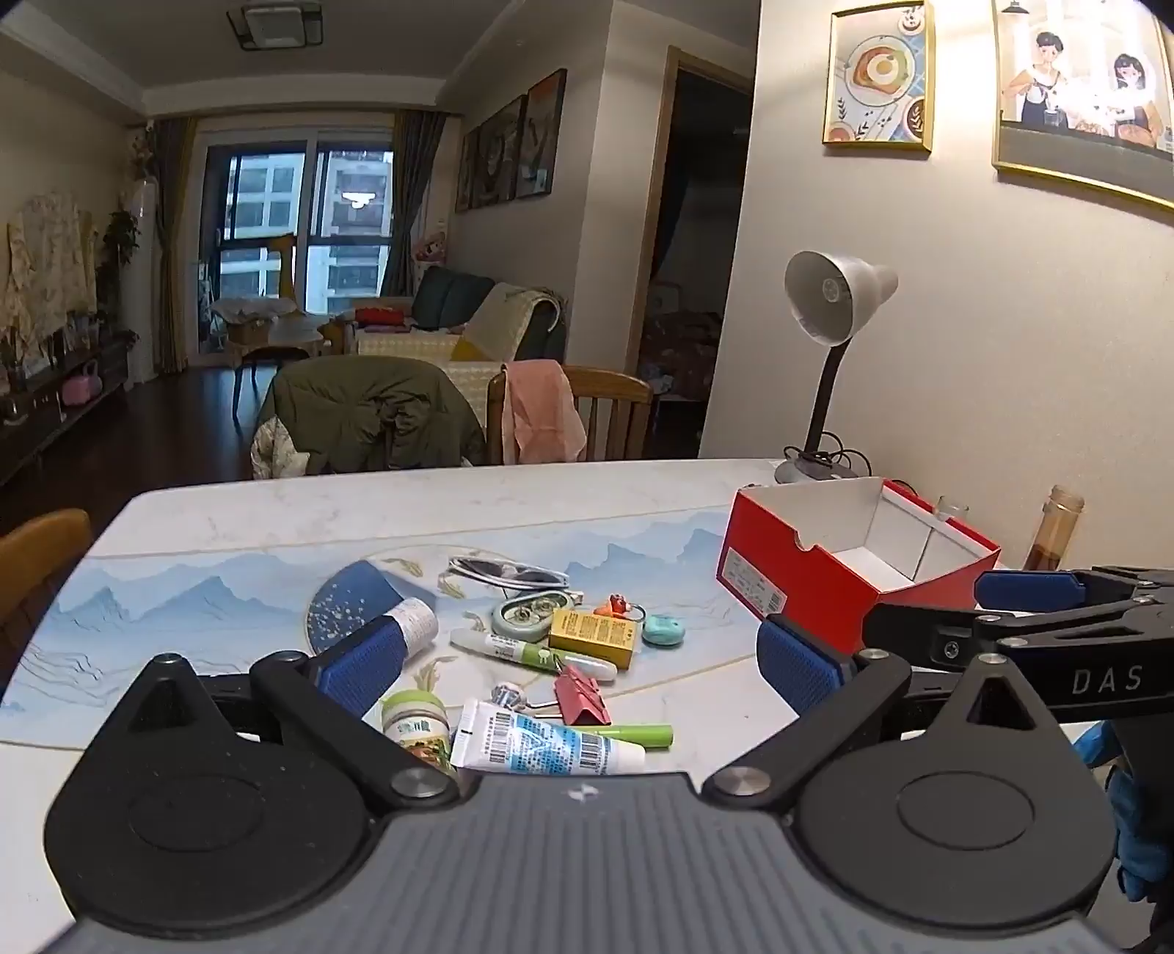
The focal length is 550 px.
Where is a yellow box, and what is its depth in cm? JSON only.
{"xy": [605, 637], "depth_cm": 45.7}
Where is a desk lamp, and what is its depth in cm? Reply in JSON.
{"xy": [833, 293], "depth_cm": 71.2}
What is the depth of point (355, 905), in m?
0.04
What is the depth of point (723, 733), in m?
0.40
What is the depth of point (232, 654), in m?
0.40
